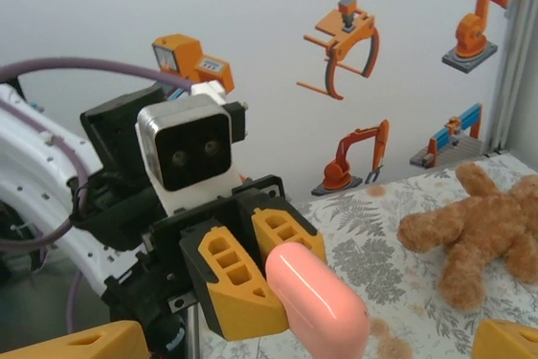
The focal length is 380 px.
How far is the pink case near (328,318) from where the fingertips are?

~5.7 cm.

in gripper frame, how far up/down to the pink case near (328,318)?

Down by 3.5 cm.

